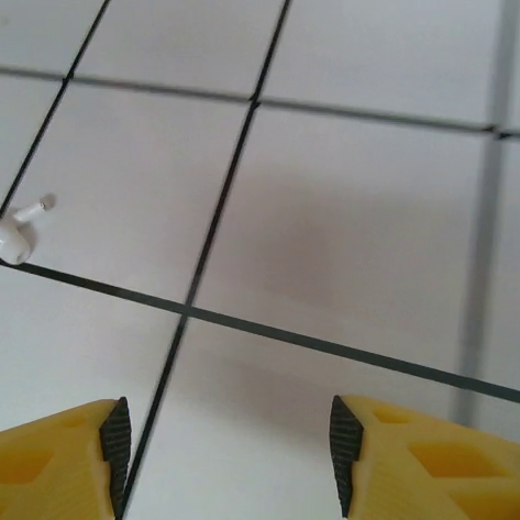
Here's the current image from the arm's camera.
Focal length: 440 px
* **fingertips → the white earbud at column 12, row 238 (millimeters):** 134
